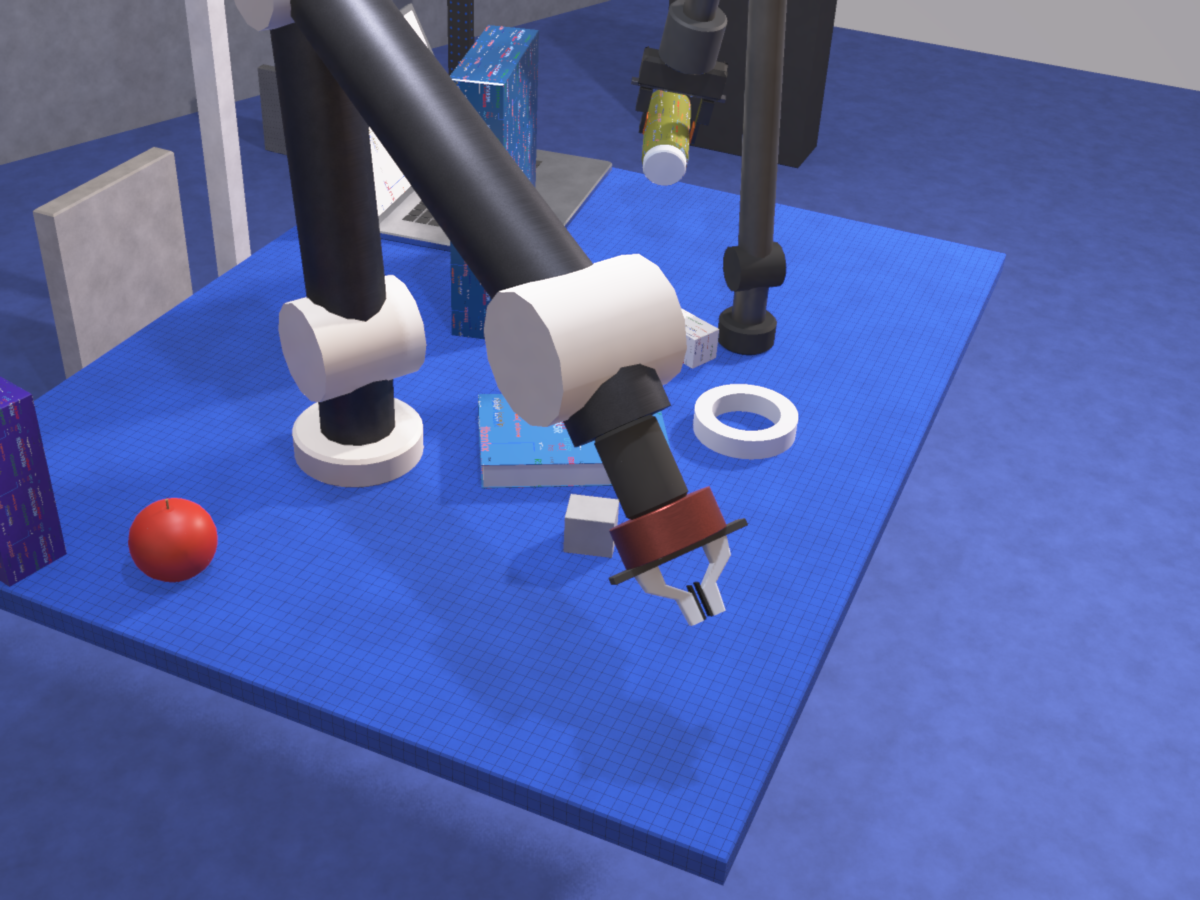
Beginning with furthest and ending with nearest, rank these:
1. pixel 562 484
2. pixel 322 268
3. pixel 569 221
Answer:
pixel 569 221 → pixel 562 484 → pixel 322 268

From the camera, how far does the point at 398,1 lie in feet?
16.519

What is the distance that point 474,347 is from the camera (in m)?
1.665

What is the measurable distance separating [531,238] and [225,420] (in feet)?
2.022

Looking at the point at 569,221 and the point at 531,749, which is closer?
the point at 531,749

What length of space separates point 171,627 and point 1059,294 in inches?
122.90

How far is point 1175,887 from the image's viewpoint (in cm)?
219.8

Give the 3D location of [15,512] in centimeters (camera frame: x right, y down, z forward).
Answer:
(-52.1, 5.6, 125.0)

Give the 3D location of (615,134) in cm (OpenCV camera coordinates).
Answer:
(5.1, -104.3, 463.3)

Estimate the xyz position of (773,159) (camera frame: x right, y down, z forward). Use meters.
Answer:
(0.195, -0.326, 1.574)

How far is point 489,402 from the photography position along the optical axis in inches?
59.59

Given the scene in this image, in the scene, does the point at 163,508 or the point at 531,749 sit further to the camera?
the point at 163,508

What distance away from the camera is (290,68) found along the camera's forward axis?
1.234m

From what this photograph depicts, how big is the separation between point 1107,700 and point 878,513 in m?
1.333

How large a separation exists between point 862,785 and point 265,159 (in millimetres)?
2878

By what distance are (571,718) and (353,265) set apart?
475 mm

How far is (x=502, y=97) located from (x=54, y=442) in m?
0.597

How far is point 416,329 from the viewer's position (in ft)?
4.530

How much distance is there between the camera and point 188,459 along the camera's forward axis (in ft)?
4.764

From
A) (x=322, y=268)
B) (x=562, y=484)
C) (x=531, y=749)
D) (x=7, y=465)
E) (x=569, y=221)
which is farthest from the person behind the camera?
(x=569, y=221)

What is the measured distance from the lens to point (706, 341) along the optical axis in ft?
5.384

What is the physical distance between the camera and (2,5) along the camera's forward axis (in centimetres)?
401.5
